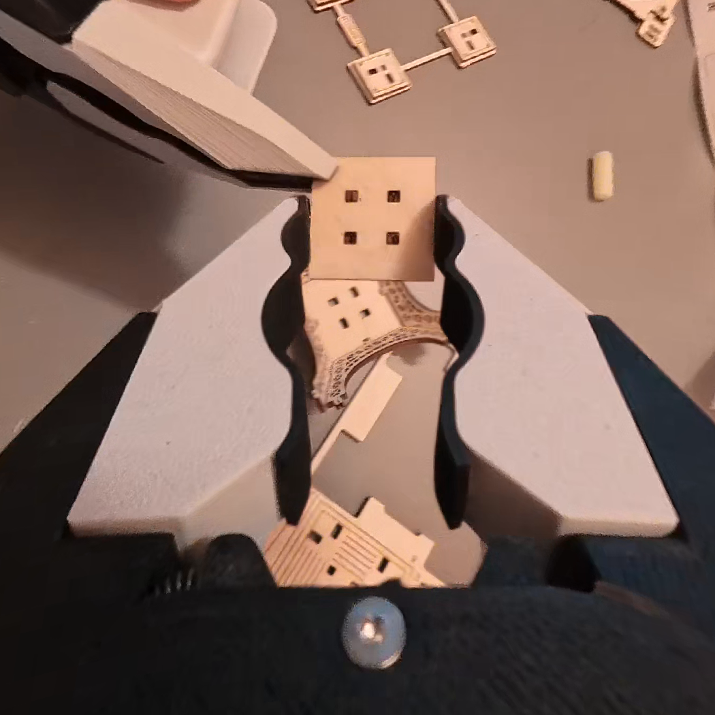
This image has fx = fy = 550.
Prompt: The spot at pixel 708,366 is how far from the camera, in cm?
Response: The spot at pixel 708,366 sits about 29.1 centimetres away.

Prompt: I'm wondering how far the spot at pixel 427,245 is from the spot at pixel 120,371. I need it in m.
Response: About 0.078 metres.

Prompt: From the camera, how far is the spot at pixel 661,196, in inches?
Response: Approximately 11.6 inches.

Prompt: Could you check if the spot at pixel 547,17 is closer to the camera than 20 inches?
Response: yes

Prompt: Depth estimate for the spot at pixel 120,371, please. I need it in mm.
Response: 84 millimetres or so.

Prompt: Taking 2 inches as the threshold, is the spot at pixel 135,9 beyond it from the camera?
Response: yes

